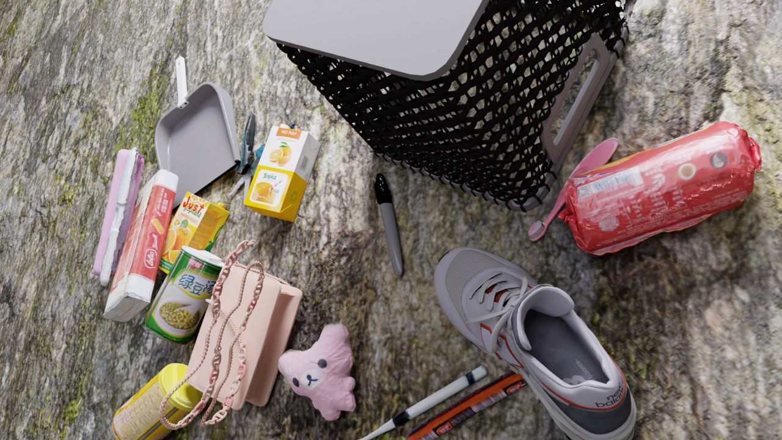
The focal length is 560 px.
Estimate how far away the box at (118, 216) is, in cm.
83.7
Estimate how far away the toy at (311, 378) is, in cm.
62.3
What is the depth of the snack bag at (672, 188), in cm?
50.5
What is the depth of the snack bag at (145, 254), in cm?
79.7
